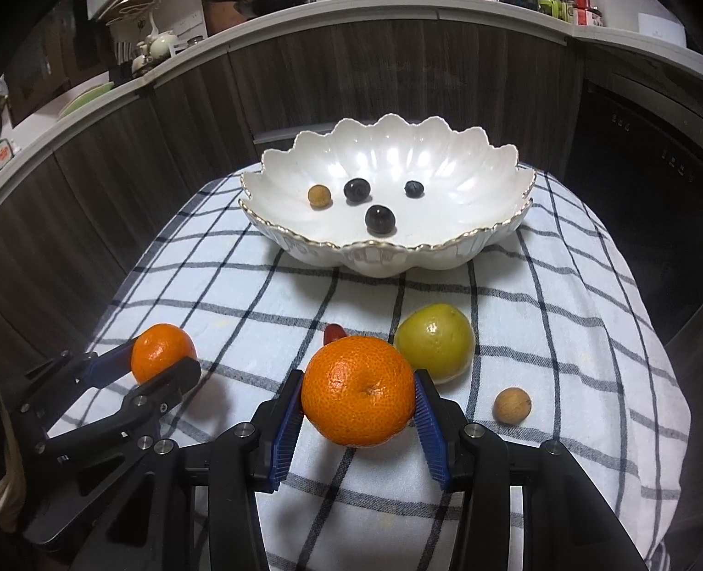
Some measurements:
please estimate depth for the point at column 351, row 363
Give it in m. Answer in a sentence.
The distance from the camera to the point at column 351, row 363 is 0.099 m.
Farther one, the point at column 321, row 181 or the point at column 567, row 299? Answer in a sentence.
Between the point at column 567, row 299 and the point at column 321, row 181, the one that lies farther from the camera is the point at column 321, row 181.
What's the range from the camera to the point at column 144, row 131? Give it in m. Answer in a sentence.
The point at column 144, row 131 lies at roughly 0.680 m from the camera.
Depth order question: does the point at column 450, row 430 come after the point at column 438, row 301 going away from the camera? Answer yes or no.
no
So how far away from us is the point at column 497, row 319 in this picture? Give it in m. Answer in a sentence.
The depth of the point at column 497, row 319 is 0.185 m.
